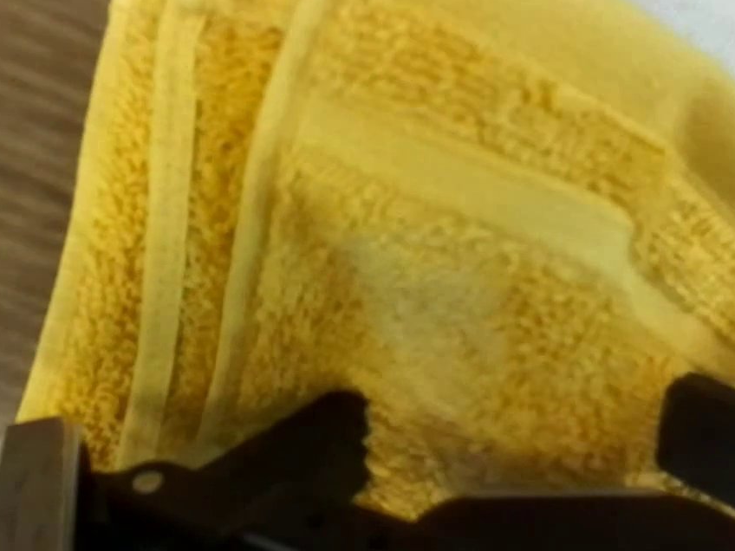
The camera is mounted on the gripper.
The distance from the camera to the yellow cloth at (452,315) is 13.2 centimetres.
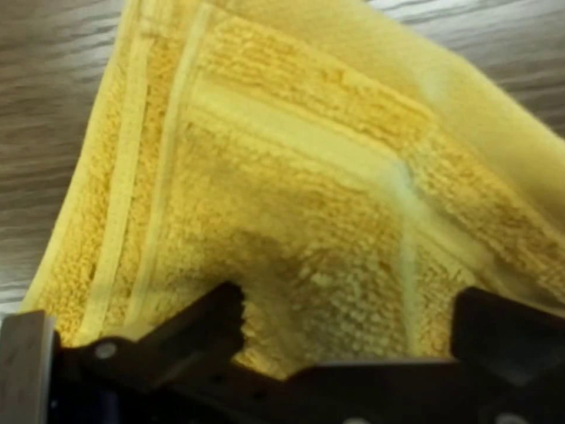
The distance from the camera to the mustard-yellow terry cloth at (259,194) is 13.2 centimetres.
